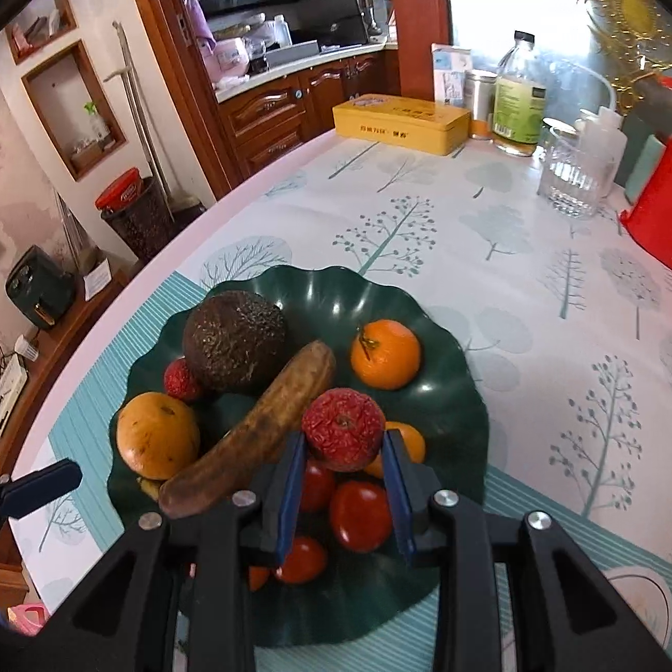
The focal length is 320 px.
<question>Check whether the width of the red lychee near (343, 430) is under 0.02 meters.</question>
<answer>No.</answer>
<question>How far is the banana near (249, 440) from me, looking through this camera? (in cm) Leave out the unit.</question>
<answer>14.9</answer>
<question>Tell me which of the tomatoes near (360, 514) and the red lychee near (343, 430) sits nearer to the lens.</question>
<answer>red lychee</answer>
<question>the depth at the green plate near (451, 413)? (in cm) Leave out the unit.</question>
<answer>16.6</answer>
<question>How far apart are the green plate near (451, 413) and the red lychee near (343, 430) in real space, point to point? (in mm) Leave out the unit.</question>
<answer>81</answer>
